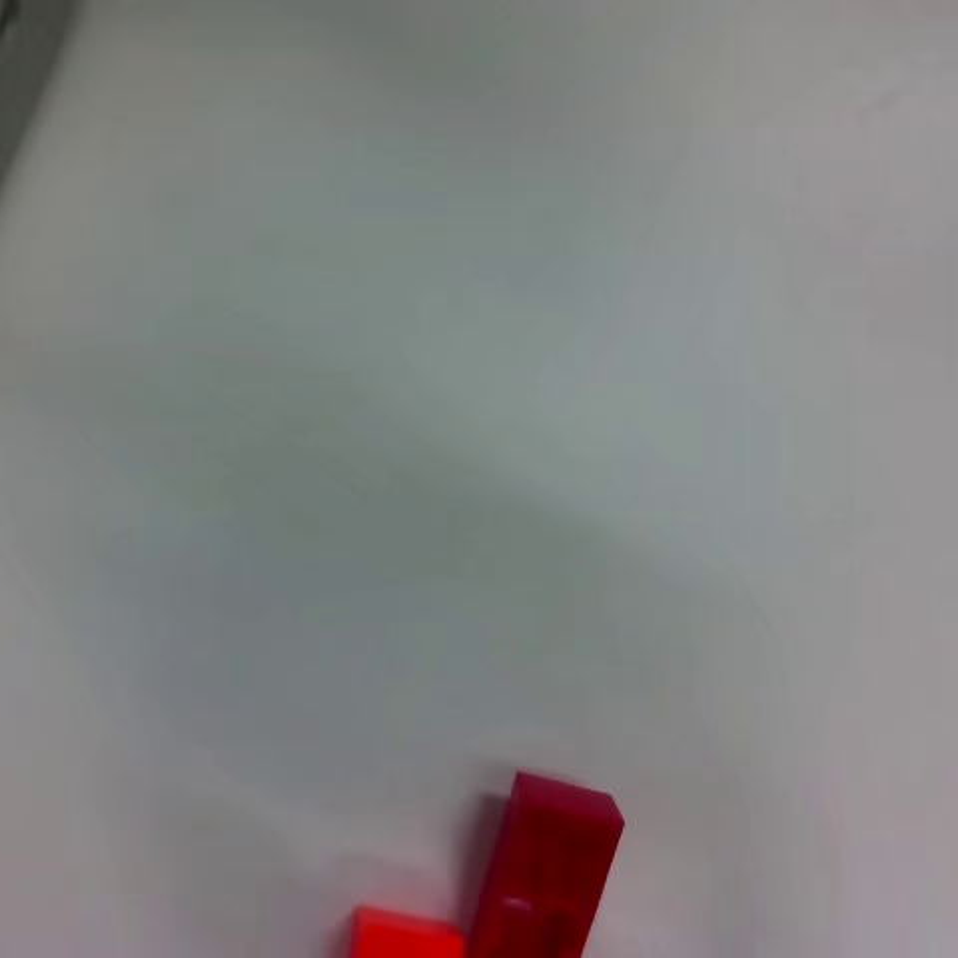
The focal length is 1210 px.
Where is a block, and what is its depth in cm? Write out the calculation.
Location: (543, 871)
Edges: (489, 860), (602, 894)
Apparent size = sqrt((602 - 489)**2 + (894 - 860)**2) = 118 px
Real size ~ 1.7 cm
Depth = focal length * real size / apparent size = 1210 * 1.7 / 118 = 17.4 cm
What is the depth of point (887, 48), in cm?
20.7
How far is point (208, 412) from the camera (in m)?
0.20
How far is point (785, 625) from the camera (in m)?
0.20
